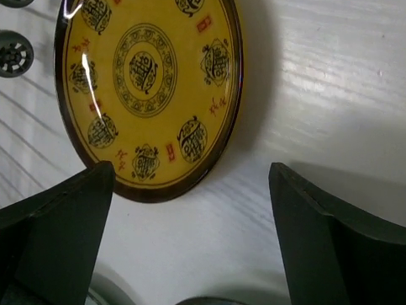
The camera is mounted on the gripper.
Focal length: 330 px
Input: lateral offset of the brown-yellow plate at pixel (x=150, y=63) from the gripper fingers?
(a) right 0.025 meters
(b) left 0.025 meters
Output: b
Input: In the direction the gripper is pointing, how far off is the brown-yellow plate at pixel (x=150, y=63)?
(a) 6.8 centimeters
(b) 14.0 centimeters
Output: a
